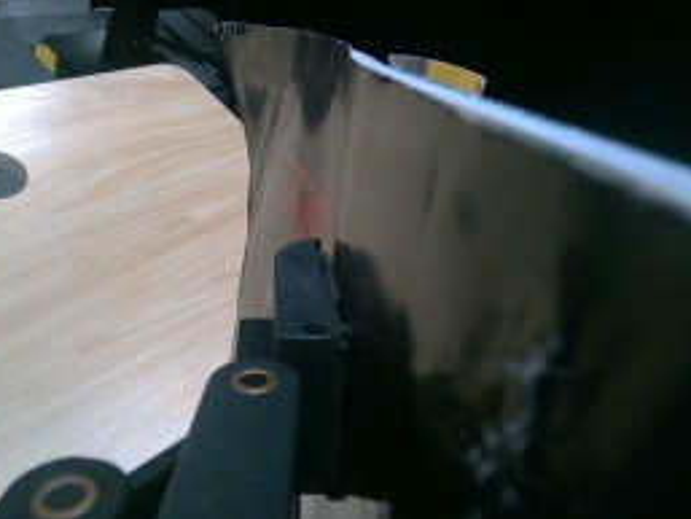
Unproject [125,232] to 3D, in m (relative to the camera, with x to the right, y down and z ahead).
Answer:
(-0.163, -0.020, 0.415)

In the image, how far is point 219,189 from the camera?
1.623 ft

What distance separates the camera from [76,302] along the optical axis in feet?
1.180

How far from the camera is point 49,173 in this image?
1.359 feet

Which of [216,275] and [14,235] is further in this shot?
[216,275]

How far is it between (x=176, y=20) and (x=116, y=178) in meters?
1.531

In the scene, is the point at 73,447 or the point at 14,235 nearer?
the point at 73,447

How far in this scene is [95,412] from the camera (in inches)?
12.67

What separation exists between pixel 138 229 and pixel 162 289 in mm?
55

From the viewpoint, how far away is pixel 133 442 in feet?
1.060

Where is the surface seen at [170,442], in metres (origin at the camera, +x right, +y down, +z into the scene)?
(-0.104, 0.108, 0.335)

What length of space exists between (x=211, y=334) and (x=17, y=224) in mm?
153

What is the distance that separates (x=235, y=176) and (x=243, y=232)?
0.222ft

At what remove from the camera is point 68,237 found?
387 millimetres

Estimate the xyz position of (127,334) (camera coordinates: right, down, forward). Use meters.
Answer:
(-0.141, 0.049, 0.364)

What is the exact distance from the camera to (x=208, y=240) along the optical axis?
451 mm

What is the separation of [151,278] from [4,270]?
0.096m

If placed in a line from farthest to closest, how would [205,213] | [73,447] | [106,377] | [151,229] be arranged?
[205,213] → [151,229] → [106,377] → [73,447]

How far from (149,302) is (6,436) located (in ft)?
0.413

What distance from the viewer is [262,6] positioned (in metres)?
1.475

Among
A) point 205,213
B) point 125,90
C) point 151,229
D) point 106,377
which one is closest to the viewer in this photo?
point 106,377

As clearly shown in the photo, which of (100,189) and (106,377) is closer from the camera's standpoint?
(106,377)

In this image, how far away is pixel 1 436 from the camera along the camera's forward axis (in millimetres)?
288
